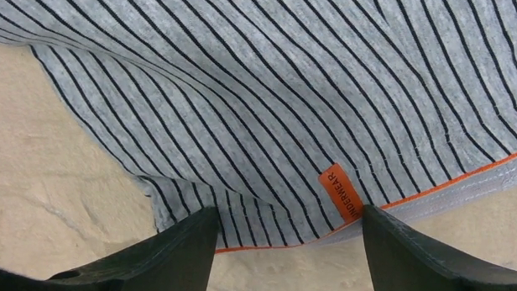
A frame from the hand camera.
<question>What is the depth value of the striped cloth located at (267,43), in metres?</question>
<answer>0.123 m</answer>
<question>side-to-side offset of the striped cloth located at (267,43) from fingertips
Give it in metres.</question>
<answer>left: 0.006 m</answer>
